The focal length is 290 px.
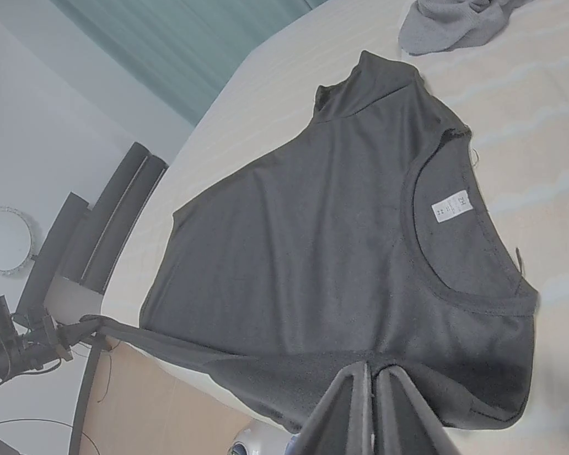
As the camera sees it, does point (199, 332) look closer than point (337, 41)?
Yes

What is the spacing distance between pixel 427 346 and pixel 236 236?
320 millimetres

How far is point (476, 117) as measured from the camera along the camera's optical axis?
22.7 cm

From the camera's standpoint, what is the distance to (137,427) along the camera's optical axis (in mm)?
1277

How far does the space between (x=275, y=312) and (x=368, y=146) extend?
8.32 inches

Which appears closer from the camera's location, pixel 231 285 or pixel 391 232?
pixel 391 232

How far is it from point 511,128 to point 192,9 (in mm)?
2182

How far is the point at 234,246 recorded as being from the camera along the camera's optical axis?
0.42 meters

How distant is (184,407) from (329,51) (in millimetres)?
1350

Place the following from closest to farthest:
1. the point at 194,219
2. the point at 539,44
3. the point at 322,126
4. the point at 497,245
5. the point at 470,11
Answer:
the point at 497,245 < the point at 539,44 < the point at 470,11 < the point at 322,126 < the point at 194,219

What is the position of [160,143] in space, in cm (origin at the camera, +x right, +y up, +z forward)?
(-112.5, 72.6, 249.9)

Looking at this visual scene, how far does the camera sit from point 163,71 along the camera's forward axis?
222.8 centimetres

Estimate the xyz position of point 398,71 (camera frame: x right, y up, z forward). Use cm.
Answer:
(14.6, 21.4, 33.5)

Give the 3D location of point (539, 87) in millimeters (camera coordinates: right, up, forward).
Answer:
(236, 139, 183)

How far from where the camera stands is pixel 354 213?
0.28 meters

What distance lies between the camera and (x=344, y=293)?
0.786ft

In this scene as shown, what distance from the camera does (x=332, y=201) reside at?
0.32m

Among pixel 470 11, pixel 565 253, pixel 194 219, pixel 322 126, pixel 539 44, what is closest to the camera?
pixel 565 253

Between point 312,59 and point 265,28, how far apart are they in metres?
1.31

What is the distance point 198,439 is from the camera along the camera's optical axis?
93.2 cm

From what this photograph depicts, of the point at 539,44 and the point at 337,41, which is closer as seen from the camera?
the point at 539,44

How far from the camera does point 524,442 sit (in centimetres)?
10.1

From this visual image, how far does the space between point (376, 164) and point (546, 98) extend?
187 millimetres
